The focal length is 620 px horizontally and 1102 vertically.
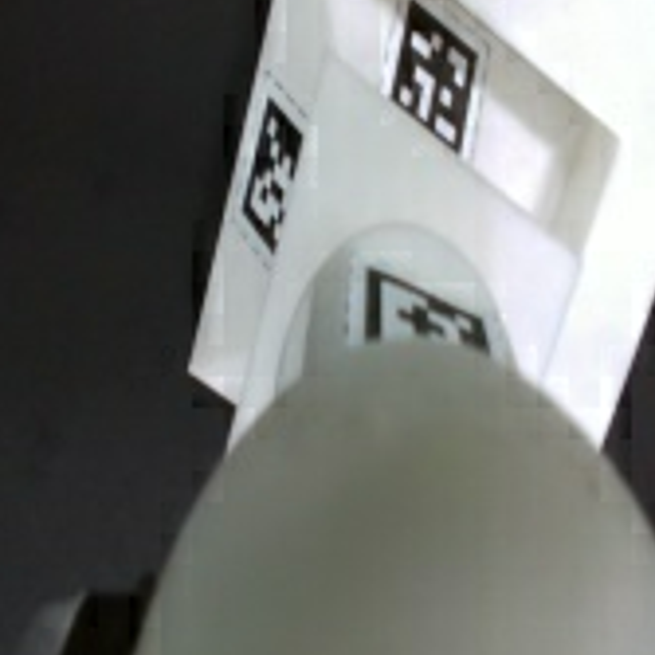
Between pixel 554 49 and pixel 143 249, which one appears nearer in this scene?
pixel 554 49

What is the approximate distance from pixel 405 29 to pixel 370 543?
0.11m

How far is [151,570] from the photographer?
0.692 feet

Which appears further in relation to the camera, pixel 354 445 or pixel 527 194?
pixel 527 194

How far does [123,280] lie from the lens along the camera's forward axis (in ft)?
0.63

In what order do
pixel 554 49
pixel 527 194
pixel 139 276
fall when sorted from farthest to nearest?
pixel 139 276, pixel 527 194, pixel 554 49

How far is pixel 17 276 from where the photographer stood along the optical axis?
0.19 m

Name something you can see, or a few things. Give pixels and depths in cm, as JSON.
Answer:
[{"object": "bulb", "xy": [402, 523], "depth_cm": 6.7}]

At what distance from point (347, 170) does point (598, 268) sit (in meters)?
0.07

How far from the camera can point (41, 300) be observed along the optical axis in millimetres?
194

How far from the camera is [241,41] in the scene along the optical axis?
178mm

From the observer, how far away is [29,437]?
20.3 cm

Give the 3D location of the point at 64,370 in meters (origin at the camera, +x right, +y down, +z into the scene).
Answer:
(-0.082, 0.008, 0.199)

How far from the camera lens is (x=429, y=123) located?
0.16 m

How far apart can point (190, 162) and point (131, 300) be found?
31 mm

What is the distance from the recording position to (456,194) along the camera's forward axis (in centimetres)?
12.2

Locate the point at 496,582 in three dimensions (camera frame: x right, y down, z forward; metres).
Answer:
(0.018, 0.015, 0.064)
